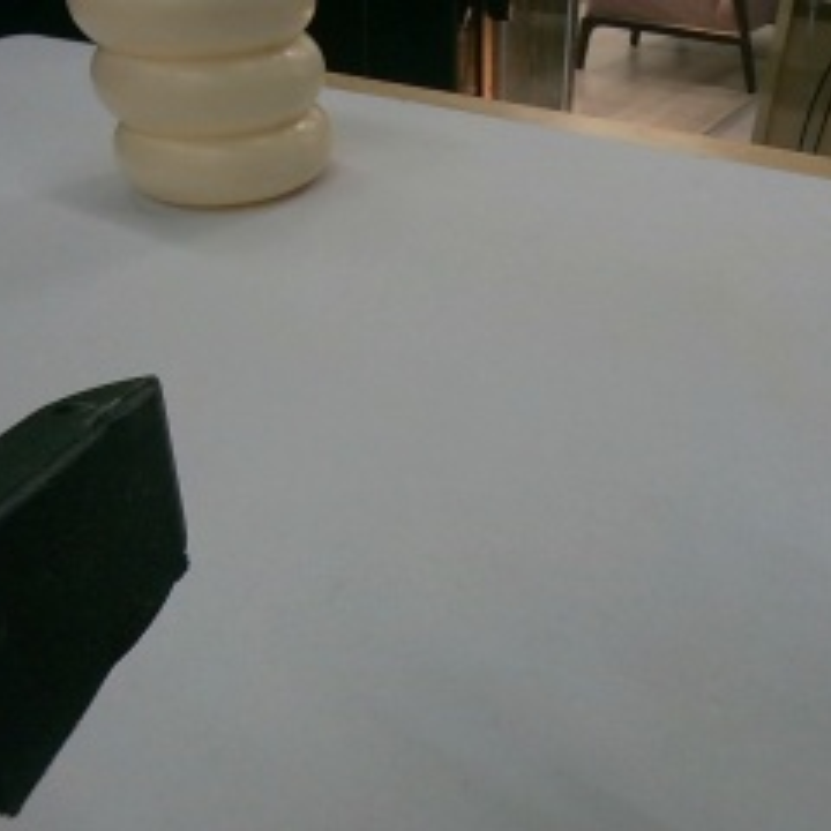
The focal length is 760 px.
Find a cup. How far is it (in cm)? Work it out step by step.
Location: (212, 105)
Opposite edges: (105, 103), (320, 103)
Size in pixels = 320 − 105 = 215 px
Physical size ≈ 9.3 cm
Distance from the camera = focal length × physical size / size in pixels = 760 × 9.3 / 215 = 32.9 cm
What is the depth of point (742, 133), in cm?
267.4
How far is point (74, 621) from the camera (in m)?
0.071
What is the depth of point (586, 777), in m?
0.137
